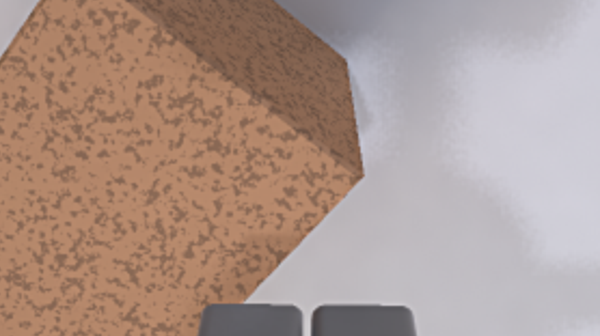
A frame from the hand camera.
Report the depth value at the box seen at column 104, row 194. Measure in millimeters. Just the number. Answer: 153
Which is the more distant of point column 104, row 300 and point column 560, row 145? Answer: point column 560, row 145
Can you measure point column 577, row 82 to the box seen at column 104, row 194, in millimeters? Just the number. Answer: 115
